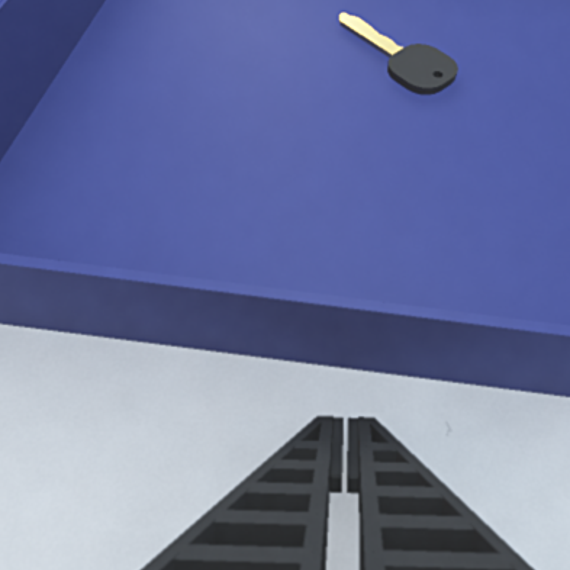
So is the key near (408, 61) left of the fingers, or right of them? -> Hmm, right.
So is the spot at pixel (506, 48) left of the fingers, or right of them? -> Hmm, right.
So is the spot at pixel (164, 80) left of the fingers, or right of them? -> Hmm, left.
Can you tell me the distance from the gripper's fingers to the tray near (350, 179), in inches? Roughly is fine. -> It measures 3 in.
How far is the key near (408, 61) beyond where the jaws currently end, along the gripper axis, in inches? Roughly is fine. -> Around 4 in forward.
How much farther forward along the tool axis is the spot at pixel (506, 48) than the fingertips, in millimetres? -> 121 mm ahead.
